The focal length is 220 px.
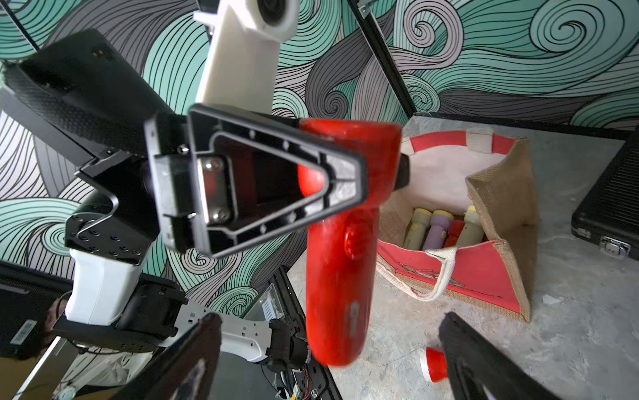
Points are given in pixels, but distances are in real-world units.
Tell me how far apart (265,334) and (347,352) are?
457mm

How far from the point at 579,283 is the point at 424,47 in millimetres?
596

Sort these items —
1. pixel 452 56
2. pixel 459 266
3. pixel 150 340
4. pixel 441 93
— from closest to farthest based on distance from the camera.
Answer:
pixel 459 266, pixel 150 340, pixel 452 56, pixel 441 93

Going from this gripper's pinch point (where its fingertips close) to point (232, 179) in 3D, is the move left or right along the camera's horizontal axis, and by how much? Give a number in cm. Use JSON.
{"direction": "left", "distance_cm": 4.2}

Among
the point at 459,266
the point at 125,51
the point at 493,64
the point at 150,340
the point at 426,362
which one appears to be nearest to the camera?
the point at 459,266

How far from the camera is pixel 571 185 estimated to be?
42.5cm

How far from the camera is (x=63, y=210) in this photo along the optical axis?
0.507m

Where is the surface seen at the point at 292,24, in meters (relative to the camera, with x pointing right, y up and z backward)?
(-0.019, 0.094, -0.131)

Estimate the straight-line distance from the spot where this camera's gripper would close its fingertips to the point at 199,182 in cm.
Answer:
7.9

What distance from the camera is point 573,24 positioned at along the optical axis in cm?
38.6

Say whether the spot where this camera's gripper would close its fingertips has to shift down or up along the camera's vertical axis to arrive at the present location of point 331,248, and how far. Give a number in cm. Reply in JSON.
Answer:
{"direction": "up", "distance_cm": 2.9}

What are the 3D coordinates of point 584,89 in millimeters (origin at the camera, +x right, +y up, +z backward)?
(505, 196, -435)

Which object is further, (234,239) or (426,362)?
(426,362)

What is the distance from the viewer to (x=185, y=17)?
48.9 centimetres

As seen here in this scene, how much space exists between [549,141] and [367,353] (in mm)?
588

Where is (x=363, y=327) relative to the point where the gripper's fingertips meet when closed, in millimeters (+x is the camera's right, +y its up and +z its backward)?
(19, -12, -21)

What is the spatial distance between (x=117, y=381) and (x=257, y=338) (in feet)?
1.252

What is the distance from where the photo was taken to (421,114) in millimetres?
823

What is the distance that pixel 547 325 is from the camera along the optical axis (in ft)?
1.145

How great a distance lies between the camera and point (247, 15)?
4.36 inches

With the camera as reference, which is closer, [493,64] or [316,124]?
[316,124]

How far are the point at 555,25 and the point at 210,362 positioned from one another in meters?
0.658

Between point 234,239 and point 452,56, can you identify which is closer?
point 234,239

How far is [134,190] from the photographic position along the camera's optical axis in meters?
0.185

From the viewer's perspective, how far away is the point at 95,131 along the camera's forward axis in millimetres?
141

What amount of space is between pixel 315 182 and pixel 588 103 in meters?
0.661

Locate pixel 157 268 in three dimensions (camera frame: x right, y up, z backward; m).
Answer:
(-0.472, -0.184, -0.629)
